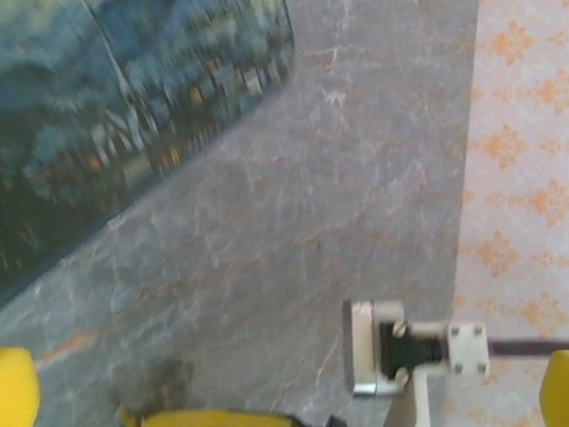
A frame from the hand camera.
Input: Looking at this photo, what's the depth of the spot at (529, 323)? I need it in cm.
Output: 65.1
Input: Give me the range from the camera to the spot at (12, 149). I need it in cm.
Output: 9.4
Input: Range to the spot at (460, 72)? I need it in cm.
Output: 59.3
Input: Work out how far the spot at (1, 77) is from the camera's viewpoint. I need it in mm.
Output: 91
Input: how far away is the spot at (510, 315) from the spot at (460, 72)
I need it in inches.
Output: 12.4
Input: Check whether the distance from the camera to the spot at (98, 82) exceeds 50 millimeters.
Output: Yep.
